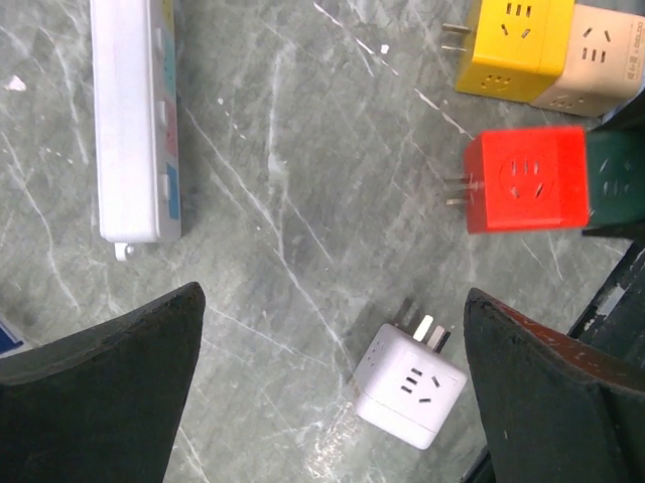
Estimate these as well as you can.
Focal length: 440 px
> Euclidean distance, fingertips → the long white power strip located at (131, 22)?
19.4 cm.
